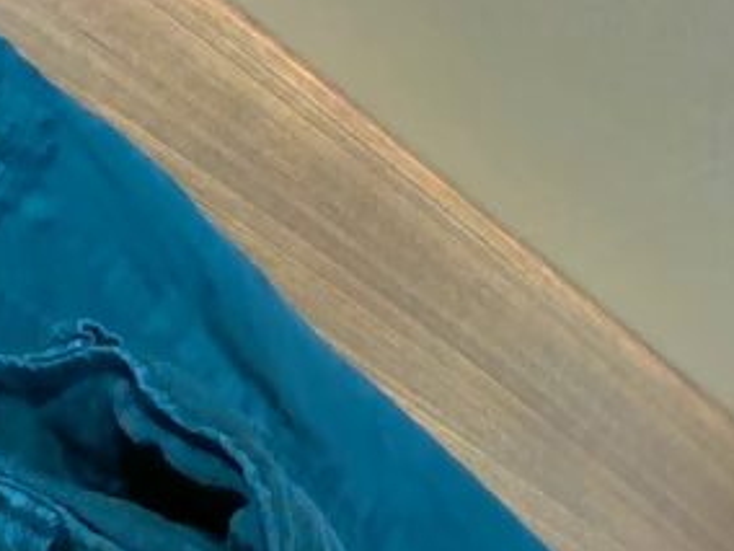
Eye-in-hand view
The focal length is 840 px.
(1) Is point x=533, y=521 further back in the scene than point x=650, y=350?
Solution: no
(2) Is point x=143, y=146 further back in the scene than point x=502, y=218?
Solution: no
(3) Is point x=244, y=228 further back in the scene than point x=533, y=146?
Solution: no
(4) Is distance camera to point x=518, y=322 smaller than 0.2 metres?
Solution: no
